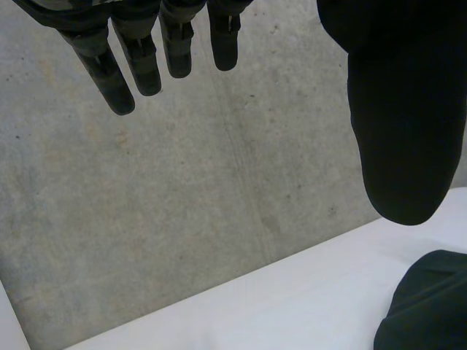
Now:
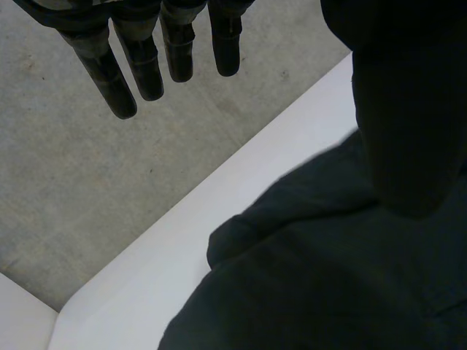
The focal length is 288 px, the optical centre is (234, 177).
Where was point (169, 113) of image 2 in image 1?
[217, 212]
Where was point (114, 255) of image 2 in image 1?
[113, 325]
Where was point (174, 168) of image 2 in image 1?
[201, 262]
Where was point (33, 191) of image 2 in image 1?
[74, 241]
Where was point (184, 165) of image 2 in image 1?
[212, 262]
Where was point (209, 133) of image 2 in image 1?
[245, 241]
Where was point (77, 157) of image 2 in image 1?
[124, 224]
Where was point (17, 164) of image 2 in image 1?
[74, 214]
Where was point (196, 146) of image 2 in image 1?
[229, 249]
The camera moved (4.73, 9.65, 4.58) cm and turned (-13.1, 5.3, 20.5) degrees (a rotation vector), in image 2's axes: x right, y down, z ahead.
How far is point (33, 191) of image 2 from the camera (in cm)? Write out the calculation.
Same point in image 1: (74, 241)
Lens distortion: small
Without the rotation = (74, 241) rotated by (13.1, -5.3, -20.5) degrees = (68, 234)
Parallax in y = 234 − 191 = 43 px
Pixels from centre = 234 − 177 = 57 px
Depth = (focal length × move down − pixels from centre × move ahead) / parallax = (288 × 9.65 − 57 × 4.58) / 43 = (2779.2 − 261.06) / 43 = 2518.14 / 43 = 58.6 cm
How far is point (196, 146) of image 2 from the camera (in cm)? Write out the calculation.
Same point in image 1: (229, 249)
Lens distortion: small
Without the rotation = (229, 249) rotated by (13.1, -5.3, -20.5) degrees = (217, 185)
Parallax in y = 185 − 146 = 39 px
Pixels from centre = 185 − 177 = 8 px
Depth = (focal length × move down − pixels from centre × move ahead) / parallax = (288 × 9.65 − 8 × 4.58) / 39 = (2779.2 − 36.64) / 39 = 2742.56 / 39 = 70.3 cm
